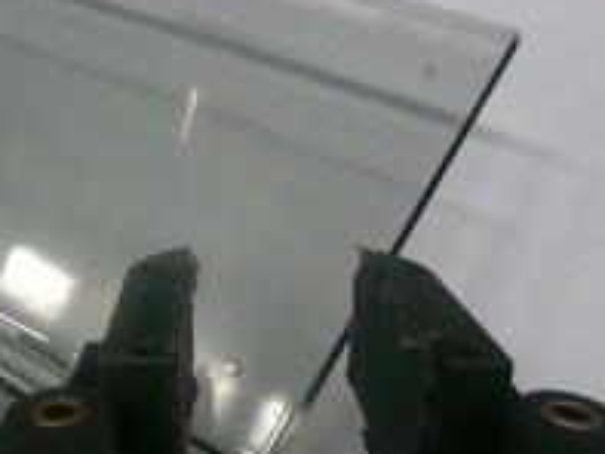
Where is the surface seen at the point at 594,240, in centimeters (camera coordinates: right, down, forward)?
(7.5, 0.4, 18.6)

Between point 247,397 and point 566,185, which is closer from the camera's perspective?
point 247,397

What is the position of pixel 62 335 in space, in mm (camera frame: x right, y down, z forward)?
(-57, 26, 151)

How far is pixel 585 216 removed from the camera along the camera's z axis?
191 millimetres

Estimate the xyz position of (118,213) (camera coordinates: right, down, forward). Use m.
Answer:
(-0.051, -0.004, 0.179)

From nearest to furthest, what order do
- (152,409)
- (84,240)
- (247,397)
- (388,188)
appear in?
(152,409)
(247,397)
(84,240)
(388,188)

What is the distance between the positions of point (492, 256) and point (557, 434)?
0.115 m

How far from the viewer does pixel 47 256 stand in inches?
6.58

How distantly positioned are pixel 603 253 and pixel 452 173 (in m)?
0.044

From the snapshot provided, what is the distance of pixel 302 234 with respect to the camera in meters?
0.179

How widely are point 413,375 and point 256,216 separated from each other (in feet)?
0.366

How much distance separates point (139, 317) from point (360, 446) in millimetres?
82

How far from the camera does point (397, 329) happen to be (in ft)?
0.262

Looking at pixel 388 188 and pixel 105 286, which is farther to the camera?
pixel 388 188

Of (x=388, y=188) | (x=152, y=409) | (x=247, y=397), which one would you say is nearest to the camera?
(x=152, y=409)

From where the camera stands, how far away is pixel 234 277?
0.168 m

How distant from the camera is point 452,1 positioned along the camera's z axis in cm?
25.6

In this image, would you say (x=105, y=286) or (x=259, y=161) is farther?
(x=259, y=161)

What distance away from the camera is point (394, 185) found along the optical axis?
0.634 ft

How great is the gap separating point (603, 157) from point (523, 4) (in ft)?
0.253

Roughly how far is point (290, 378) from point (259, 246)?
40 mm

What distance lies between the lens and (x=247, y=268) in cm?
17.1

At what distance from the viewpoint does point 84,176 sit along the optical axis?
0.614 feet
